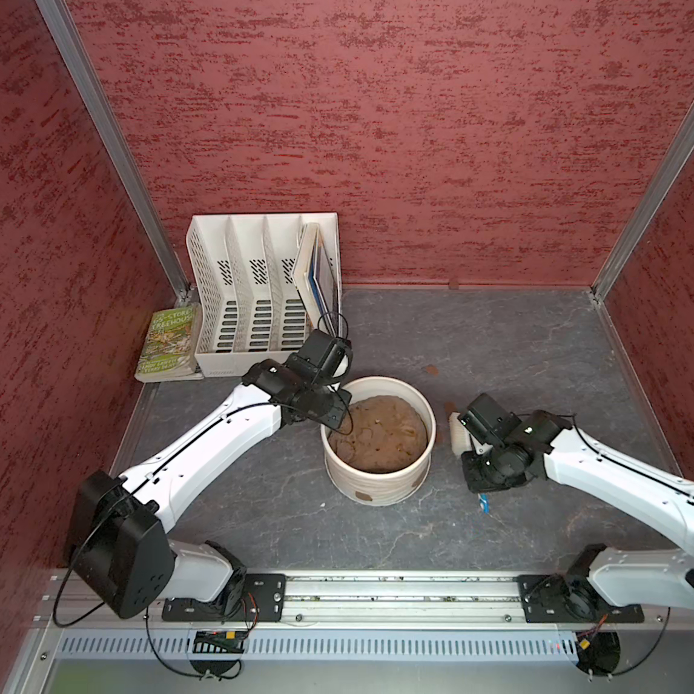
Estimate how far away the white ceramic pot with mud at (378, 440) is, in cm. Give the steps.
Edge pixels: (378, 374), (378, 505)
Real size: about 23.9 cm
Size in the image = 505 - 374 = 131 px
Focal length: about 440 px
Distance from the camera = focal length * real size / size in the image = 440 * 23.9 / 131 = 80.3 cm
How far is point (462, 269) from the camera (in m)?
1.233
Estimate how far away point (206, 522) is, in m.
0.841
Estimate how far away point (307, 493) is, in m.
0.874
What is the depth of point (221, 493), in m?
0.875
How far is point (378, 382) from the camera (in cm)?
83.6
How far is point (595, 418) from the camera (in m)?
0.989
